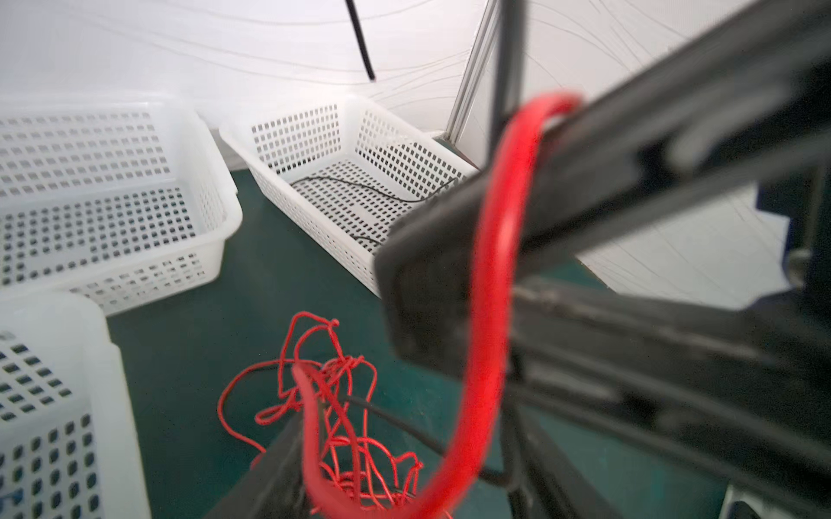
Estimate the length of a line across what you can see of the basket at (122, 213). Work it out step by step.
Physical size: about 24.9 cm
Edge pixels: (120, 102), (120, 311)
Size in the image = 311 - 102 = 209 px
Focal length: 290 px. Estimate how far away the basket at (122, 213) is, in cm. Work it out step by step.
Distance from the camera = focal length * physical size / size in the image = 290 * 24.9 / 209 = 34.6 cm
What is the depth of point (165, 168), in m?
0.421
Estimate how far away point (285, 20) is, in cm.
41.0
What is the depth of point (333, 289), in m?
0.389
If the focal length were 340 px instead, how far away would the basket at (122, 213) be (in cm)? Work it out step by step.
Distance from the camera = focal length * physical size / size in the image = 340 * 24.9 / 209 = 40.5 cm
